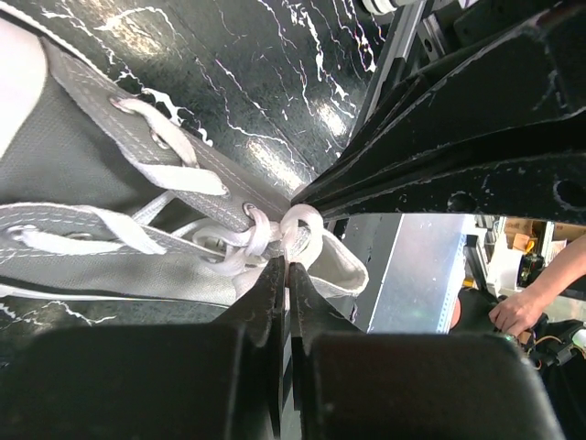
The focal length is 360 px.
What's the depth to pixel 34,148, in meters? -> Its depth is about 0.107 meters.
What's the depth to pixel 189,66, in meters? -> Its depth is about 0.195 meters.
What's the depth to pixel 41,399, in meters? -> Its depth is about 0.030 meters.
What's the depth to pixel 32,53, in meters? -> Its depth is about 0.104 meters.
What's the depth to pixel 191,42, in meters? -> Its depth is about 0.194 meters.
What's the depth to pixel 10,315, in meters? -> Its depth is about 0.145 meters.
